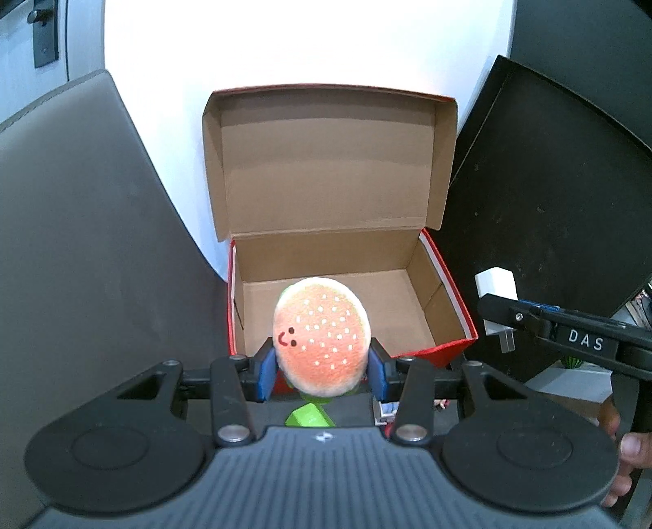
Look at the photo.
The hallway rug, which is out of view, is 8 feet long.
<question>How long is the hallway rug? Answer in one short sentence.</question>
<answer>The hallway rug is 8 feet long.</answer>
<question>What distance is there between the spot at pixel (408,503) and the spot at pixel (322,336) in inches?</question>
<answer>Around 3.3 inches.</answer>
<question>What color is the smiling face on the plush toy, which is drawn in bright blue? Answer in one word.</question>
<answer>Red</answer>
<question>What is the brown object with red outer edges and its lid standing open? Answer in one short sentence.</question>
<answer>It is an open cardboard box.</answer>
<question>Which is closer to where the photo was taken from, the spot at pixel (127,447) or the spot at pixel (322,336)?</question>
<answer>Going with the spot at pixel (127,447).</answer>
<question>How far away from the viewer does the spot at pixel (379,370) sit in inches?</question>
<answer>I'd estimate 4.3 inches.</answer>
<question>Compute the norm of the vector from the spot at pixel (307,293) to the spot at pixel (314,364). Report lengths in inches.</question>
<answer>It's about 1.2 inches.</answer>
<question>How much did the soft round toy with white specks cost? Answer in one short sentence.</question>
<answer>The photo can't show what the toy cost.</answer>
